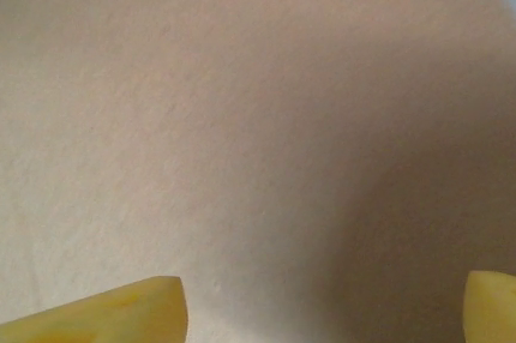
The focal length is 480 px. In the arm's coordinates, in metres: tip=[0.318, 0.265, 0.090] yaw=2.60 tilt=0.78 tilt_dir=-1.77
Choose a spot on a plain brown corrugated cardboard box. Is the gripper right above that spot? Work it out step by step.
Plain brown corrugated cardboard box: pixel (249, 83)
Where the gripper would land: (360, 288)
Gap right in the image ≈ -0.030 m
Gap up in the image ≈ 0.058 m
Image right, in the arm's axes = (cos(yaw), sin(yaw)) = (cos(2.60), sin(2.60)) = (-0.857, 0.516)
Image up, in the arm's axes = (-sin(yaw), cos(yaw)) = (-0.516, -0.857)
Move = gap right × image right + gap up × image up = -0.030 × (-0.857, 0.516) + 0.058 × (-0.516, -0.857) = (-0.004, -0.065) m
Goal = tip + move = (0.318, 0.265) + (-0.004, -0.065) = (0.314, 0.200) m
Distance to move = √((-0.004)² + (-0.065)²) = 0.065 m
Lined up (within 0.02 m)? 0.065 ≥ 0.02, so no
